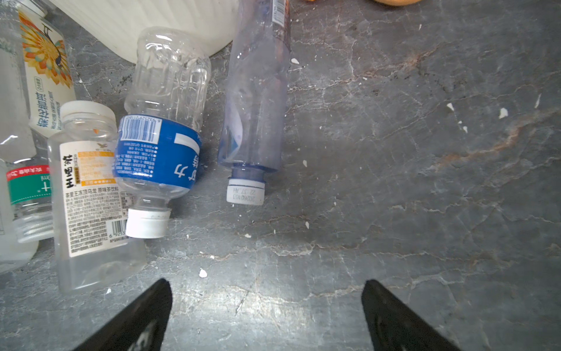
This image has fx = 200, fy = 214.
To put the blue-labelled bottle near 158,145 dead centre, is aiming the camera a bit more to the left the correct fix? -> Yes
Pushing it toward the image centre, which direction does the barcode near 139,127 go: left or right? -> Right
